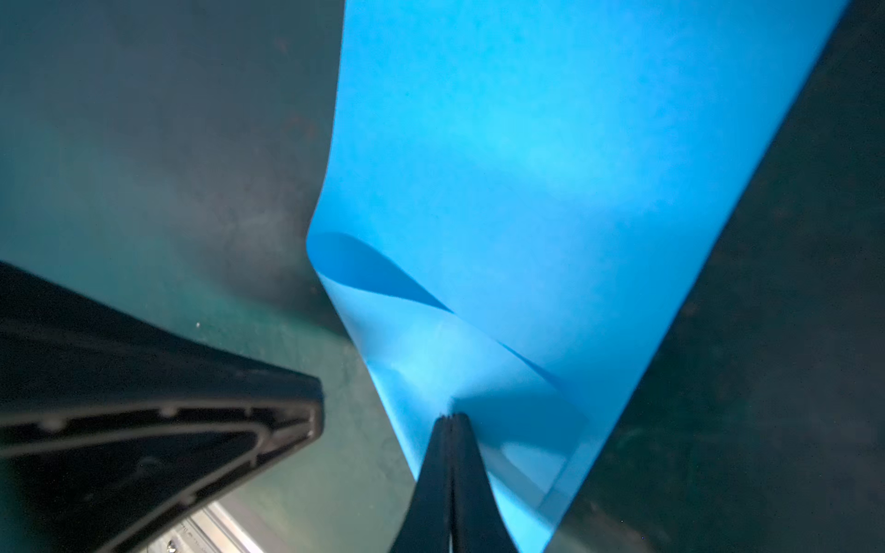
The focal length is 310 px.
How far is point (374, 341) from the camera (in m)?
0.104
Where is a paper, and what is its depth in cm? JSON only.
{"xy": [551, 167], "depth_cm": 6.8}
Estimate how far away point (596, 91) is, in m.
0.061
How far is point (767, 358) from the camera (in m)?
0.061
